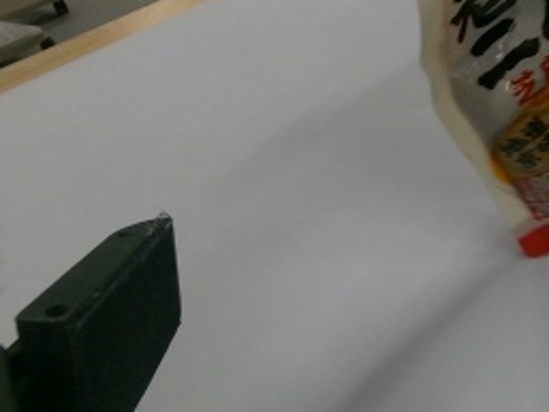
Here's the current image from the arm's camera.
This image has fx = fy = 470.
Q1. What's the camera's distance to the point at (383, 359), in mm? No need to be exact.
A1. About 172 mm.

Q2. What depth would a depth sensor at the camera report for the point at (33, 349), in mm? No need to be exact.
A2. That's 67 mm.

Q3. What's the z-distance of the point at (152, 178) from the camera, in mm? No need to be exact.
A3. It's about 267 mm away.

Q4. Tell me the distance from the camera to the point at (464, 39). [mm] No need to be exact.
A4. It's 141 mm away.

Q5. Is distance camera to the point at (547, 92) smaller than 240 mm?
A5. Yes.

Q6. Which object has the greater depth, the point at (526, 359) or the point at (330, 299)?
A6. The farther one is the point at (330, 299).

